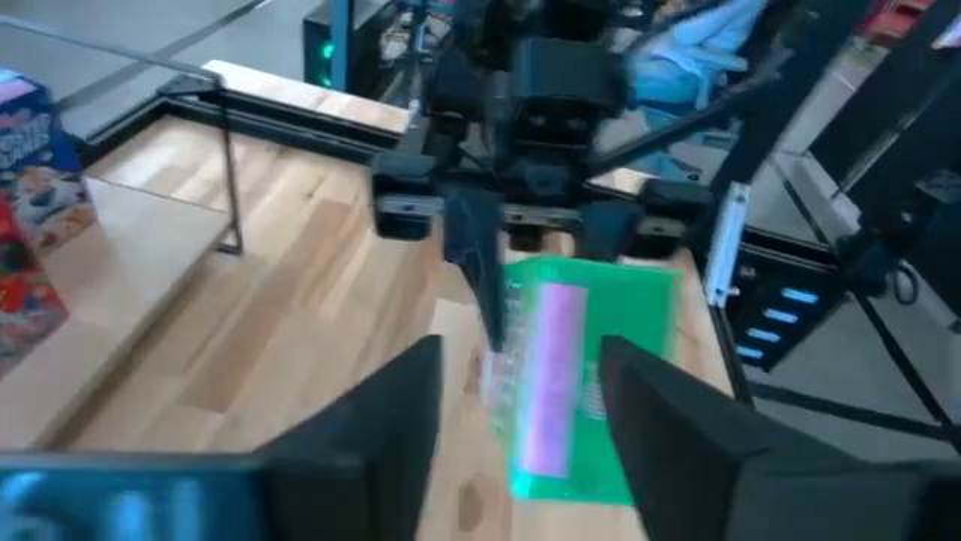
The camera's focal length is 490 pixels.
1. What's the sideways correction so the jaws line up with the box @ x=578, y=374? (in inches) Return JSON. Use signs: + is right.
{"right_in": 0.7}
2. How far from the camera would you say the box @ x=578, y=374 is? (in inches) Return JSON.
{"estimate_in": 5.5}
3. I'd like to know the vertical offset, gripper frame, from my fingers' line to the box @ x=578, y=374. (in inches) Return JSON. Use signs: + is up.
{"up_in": -0.8}
